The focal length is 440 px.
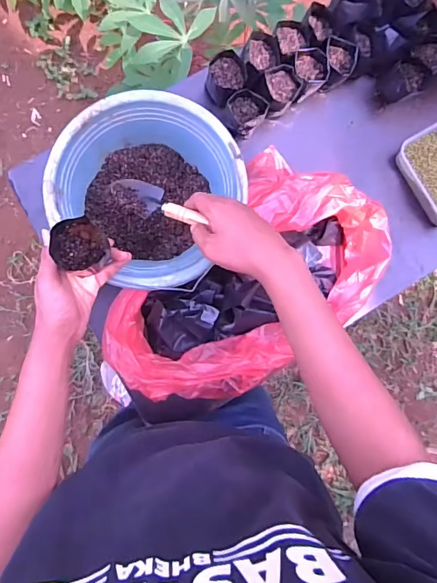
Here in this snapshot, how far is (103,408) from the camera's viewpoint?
4.646 feet

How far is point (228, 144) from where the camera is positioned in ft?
1.833

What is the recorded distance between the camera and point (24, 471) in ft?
1.427

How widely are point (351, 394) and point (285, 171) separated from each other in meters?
0.402

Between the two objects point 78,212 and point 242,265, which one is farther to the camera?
point 78,212

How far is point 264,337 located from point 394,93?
46.1cm

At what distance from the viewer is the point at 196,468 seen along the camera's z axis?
17.67 inches

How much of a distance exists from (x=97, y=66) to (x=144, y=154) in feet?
2.970

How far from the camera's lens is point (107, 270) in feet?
1.752

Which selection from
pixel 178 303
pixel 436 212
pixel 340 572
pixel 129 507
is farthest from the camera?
pixel 436 212

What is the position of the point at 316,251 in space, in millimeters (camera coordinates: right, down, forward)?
(161, -72, 739)

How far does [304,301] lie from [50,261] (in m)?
0.270

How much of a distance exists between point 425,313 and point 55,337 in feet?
4.557

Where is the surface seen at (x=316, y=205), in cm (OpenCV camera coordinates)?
(13.2, -12.0, 59.4)

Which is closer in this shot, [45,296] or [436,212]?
[45,296]

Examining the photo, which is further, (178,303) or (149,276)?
(178,303)

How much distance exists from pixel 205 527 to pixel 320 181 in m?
0.453

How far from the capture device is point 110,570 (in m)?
0.309

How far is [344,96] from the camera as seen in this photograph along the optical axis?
75.4 cm

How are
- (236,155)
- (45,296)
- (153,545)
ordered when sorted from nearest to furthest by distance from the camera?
(153,545)
(45,296)
(236,155)

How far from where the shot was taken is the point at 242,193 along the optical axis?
0.571 m

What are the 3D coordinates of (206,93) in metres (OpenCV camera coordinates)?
(-0.021, -0.344, 0.723)

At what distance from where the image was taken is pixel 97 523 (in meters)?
0.369
